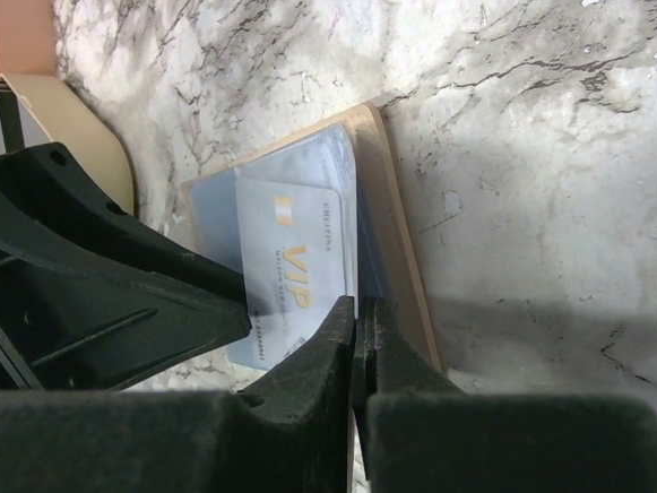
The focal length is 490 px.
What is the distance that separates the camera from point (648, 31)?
0.314 feet

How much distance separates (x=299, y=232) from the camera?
17.9cm

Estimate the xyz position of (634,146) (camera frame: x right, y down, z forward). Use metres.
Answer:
(0.069, -0.023, 0.102)

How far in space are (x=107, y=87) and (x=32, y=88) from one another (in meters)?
0.074

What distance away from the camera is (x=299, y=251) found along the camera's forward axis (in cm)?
18.2

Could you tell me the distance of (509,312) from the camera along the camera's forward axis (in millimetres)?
137

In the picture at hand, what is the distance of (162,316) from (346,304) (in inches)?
3.68

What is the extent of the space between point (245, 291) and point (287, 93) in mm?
83

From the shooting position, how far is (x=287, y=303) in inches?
7.63

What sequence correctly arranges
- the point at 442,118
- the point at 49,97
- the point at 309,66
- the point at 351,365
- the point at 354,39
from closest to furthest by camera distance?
the point at 351,365
the point at 442,118
the point at 354,39
the point at 309,66
the point at 49,97

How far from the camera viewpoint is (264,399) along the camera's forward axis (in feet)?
0.244

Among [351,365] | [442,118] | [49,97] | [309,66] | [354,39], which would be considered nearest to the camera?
[351,365]

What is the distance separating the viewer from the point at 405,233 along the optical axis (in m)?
0.161

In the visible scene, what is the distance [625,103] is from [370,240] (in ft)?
0.290

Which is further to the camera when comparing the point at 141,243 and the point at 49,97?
the point at 49,97

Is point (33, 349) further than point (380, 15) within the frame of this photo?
Yes

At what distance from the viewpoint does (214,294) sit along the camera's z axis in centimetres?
20.4

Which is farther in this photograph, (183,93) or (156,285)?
(183,93)

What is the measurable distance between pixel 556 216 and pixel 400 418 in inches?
4.12

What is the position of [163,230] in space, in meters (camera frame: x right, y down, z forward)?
(-0.107, -0.011, 0.335)

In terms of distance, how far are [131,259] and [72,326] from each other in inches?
1.38

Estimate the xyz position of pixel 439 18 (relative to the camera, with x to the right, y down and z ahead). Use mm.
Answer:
(32, -65, 137)

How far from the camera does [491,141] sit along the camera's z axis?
13.1 cm
